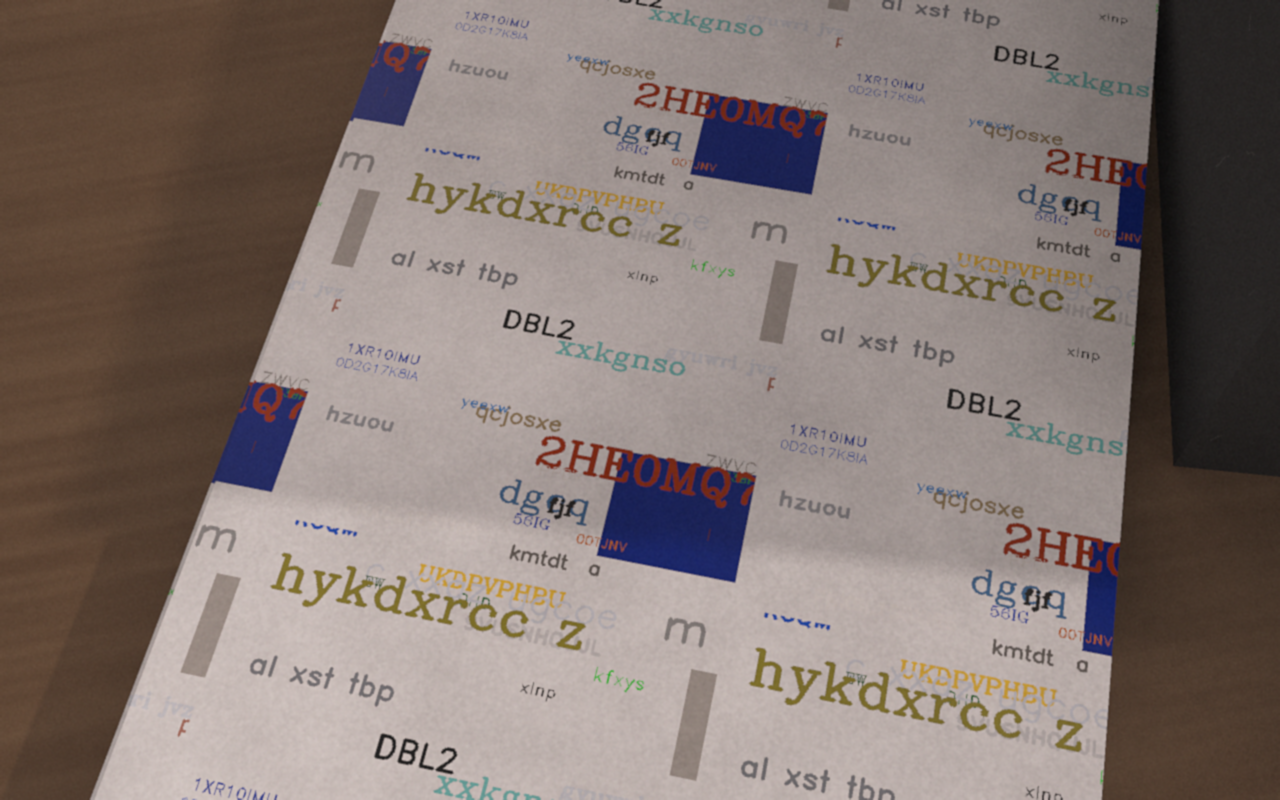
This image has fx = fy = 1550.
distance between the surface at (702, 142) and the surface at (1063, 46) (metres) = 0.068
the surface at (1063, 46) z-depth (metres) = 0.278
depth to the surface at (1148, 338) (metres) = 0.264
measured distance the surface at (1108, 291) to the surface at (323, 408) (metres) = 0.128
